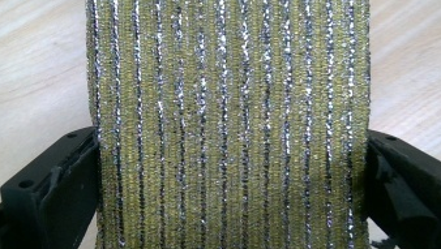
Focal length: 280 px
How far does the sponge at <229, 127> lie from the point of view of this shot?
roughly 0.080 m
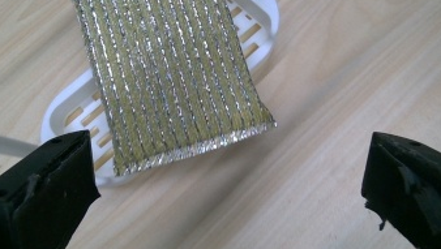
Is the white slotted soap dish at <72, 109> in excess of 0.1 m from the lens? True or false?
true
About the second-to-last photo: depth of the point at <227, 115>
roughly 0.080 m
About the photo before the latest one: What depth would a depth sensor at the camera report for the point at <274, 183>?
roughly 0.081 m
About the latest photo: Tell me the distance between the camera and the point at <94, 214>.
roughly 0.175 m
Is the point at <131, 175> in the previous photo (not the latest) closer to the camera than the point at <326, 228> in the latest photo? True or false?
true
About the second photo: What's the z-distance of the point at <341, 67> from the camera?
roughly 0.197 m
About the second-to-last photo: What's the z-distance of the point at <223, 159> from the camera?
roughly 0.080 m
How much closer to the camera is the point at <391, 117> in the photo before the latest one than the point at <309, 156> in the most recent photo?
0.040 m
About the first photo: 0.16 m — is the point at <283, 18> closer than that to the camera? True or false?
true
